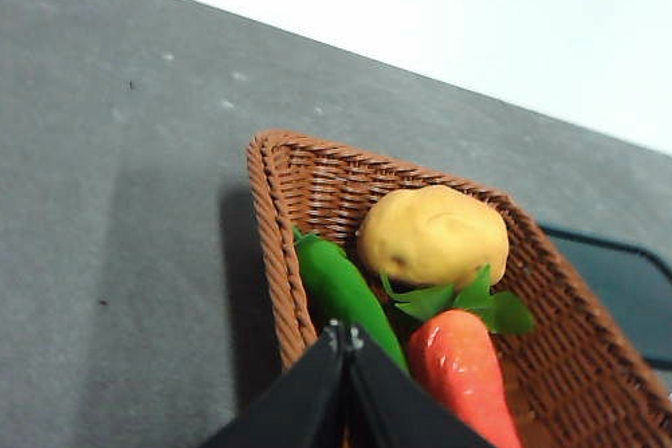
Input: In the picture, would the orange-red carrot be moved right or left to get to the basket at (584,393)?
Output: right
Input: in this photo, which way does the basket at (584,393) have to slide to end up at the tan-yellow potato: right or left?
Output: left
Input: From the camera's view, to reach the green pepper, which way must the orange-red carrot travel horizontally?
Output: left
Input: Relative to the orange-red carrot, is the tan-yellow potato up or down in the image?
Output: up
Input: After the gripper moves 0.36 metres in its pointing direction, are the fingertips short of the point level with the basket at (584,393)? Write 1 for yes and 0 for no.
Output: 0
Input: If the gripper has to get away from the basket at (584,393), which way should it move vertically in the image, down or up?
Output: up
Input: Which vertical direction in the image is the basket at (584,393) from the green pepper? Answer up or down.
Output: down
